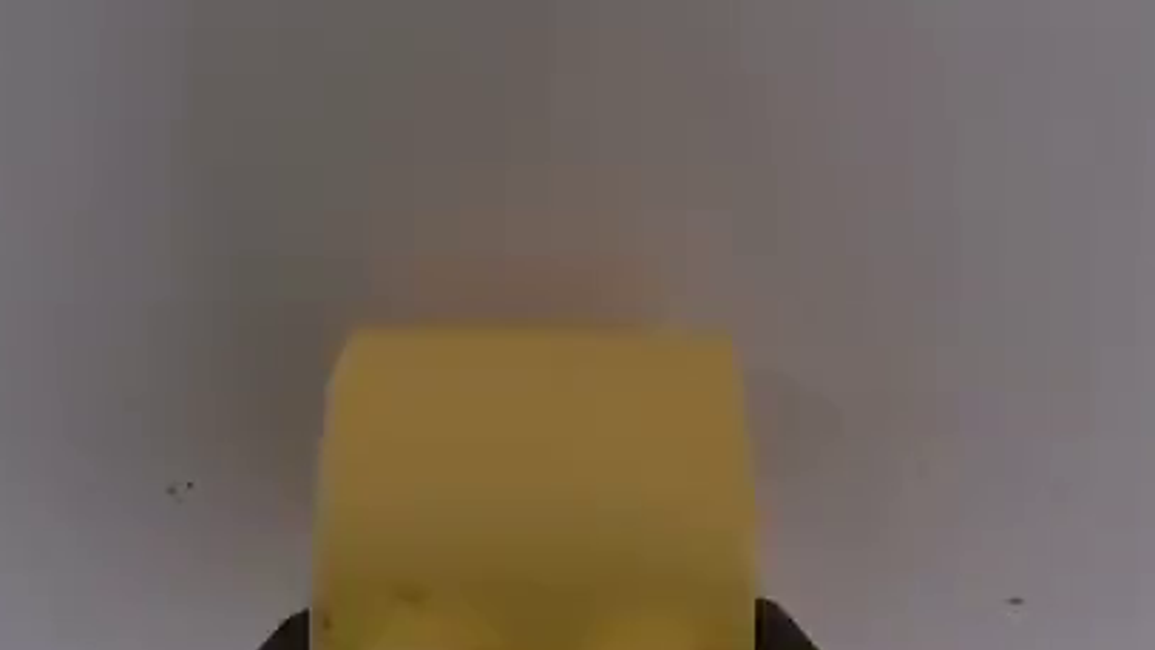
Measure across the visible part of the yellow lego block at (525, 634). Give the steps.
Physical size ~ 3.2 cm
Edges: (313, 634), (753, 634)
Size in the image = 753 - 313 = 440 px
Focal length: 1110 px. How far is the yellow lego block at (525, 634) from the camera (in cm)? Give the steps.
Distance = focal length * physical size / size in the image = 1110 * 3.2 / 440 = 8.1 cm
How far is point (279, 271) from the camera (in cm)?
10.2
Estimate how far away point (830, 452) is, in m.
0.12
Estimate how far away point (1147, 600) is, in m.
0.13
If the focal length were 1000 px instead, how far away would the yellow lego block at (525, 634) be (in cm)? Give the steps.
Distance = focal length * physical size / size in the image = 1000 * 3.2 / 440 = 7.3 cm
